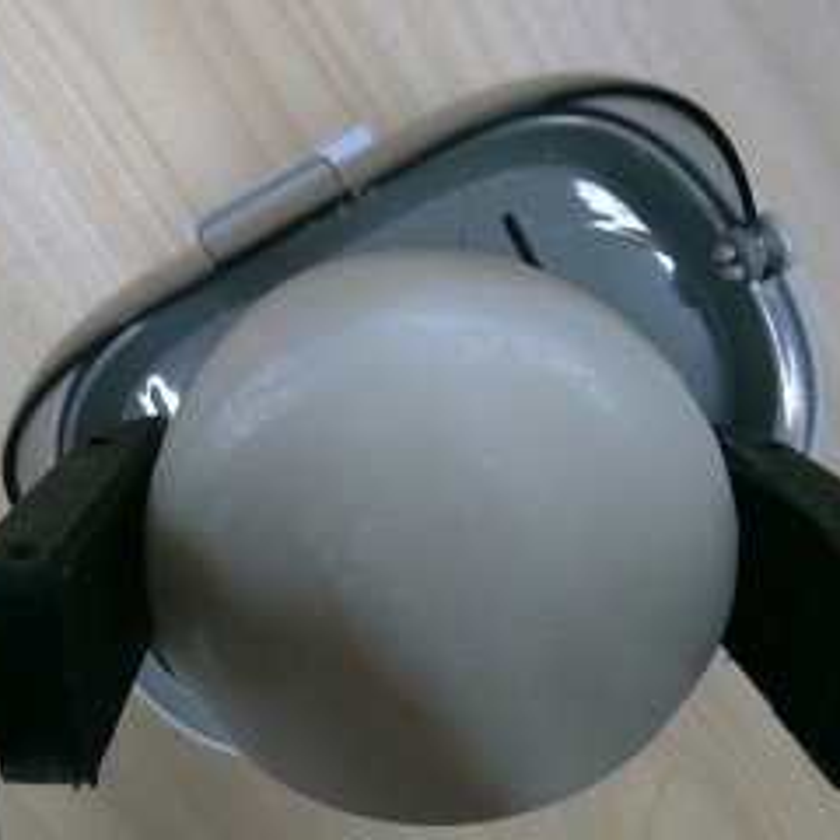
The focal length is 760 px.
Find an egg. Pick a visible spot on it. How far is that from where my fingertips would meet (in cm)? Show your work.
Where the fingertips would meet: at (416, 463), depth ≈ 11.2 cm
Egg: at (442, 523), depth ≈ 7.4 cm
Forward = object depth - fingertip depth = 7.4 - 11.2 = -3.8 cm
Right of the fingertips ≈ 0.0 cm
Down from the fingertips ≈ 0.4 cm
Distance = √(forward² + right² + down²) = √((-3.8)² + 0.0² + 0.4²) = 3.8 cm
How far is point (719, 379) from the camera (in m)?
0.169
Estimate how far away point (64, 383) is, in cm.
17.1
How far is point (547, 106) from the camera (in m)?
0.154
